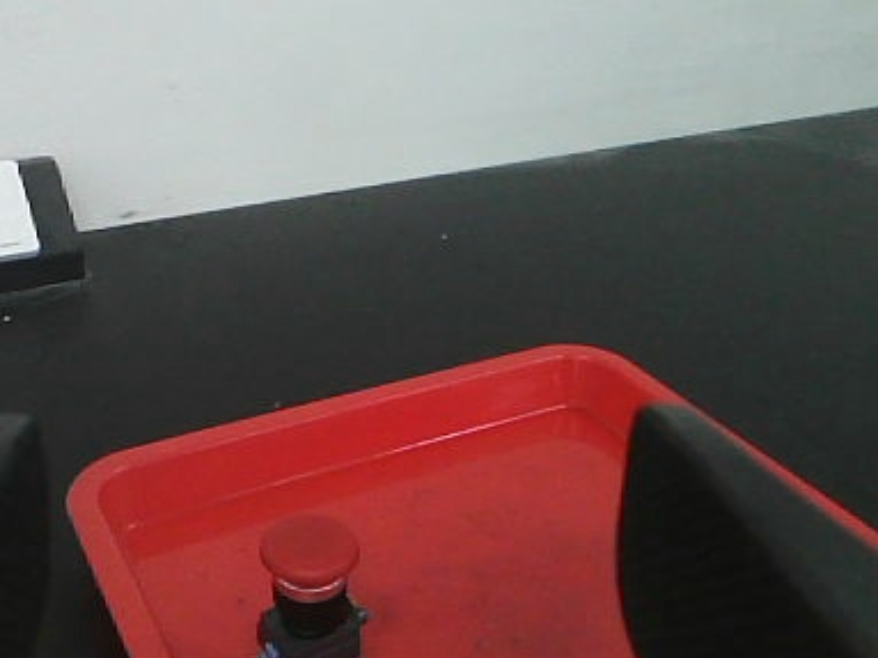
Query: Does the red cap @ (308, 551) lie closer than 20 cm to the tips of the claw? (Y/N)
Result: N
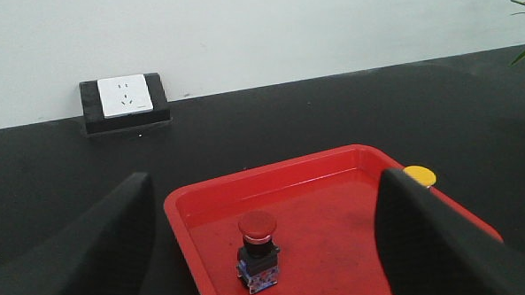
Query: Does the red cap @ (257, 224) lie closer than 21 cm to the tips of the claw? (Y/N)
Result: N
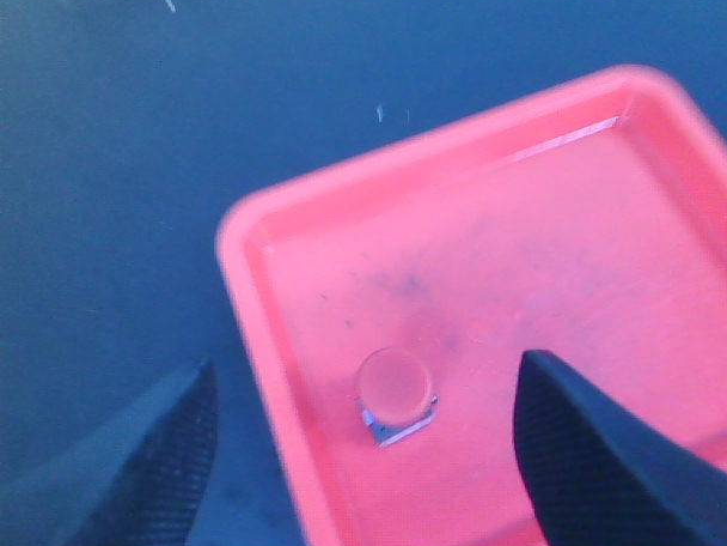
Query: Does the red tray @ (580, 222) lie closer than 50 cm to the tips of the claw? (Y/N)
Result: Y
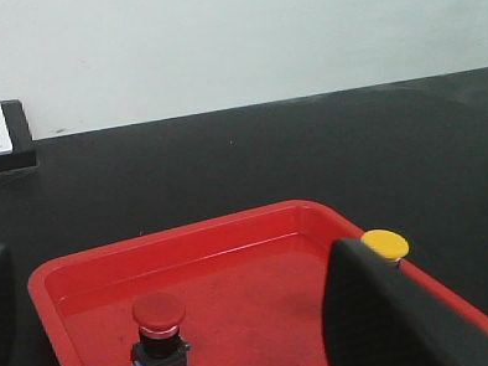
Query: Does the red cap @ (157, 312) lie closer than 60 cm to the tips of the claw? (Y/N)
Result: Y
